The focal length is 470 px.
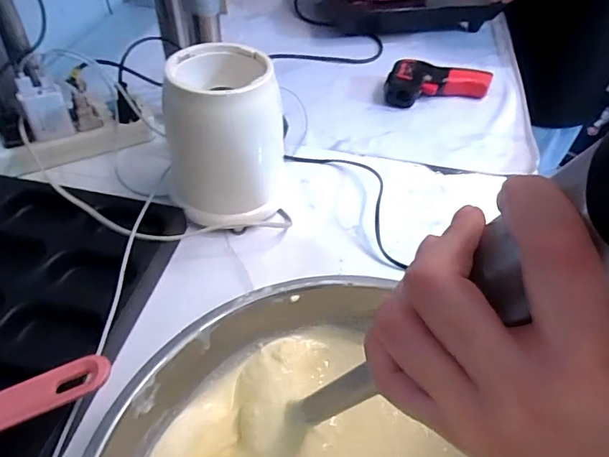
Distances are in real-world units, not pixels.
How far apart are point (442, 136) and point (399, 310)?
58.3cm

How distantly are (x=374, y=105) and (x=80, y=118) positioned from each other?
1.404ft

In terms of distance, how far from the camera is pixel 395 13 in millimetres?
871

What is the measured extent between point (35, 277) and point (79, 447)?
16.8 centimetres

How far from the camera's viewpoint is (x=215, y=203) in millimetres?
509

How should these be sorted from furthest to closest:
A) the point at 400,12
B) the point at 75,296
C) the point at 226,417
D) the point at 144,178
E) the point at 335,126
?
the point at 400,12 → the point at 335,126 → the point at 144,178 → the point at 75,296 → the point at 226,417

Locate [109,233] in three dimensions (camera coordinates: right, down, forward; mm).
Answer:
(-199, 6, 479)

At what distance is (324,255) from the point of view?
1.715 feet

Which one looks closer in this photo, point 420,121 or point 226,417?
point 226,417

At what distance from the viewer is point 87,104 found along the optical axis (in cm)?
59.9

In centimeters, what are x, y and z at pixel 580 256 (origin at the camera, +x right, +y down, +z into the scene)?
(7.2, 0.7, 12.3)

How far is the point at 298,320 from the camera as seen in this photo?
353 mm

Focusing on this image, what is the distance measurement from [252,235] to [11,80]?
32.8 centimetres

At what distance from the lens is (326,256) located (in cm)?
52.3

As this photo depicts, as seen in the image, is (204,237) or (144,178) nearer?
(204,237)

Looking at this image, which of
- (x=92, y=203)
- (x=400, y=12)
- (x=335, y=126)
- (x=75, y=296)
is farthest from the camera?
(x=400, y=12)

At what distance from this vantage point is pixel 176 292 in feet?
1.54

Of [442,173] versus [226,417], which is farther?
[442,173]

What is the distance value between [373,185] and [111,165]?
1.119 feet

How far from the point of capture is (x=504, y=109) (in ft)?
2.44

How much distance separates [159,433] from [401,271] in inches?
11.82

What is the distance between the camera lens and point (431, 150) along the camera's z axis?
66.8 cm

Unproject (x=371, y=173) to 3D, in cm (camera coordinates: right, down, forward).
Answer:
(8.7, -7.1, 60.7)
